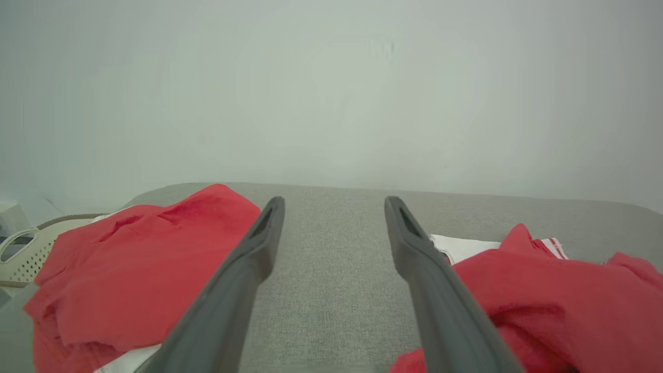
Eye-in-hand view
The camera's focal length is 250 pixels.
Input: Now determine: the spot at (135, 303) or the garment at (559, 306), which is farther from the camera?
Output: The spot at (135, 303)
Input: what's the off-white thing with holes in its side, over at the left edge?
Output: a plastic basket
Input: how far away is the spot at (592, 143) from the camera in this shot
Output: 23.2 in
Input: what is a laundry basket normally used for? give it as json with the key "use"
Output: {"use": "holding or carrying clothes"}
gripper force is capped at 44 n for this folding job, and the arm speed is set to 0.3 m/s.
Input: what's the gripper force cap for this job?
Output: the gripper force is capped at 44 n.
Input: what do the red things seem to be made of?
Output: fabric
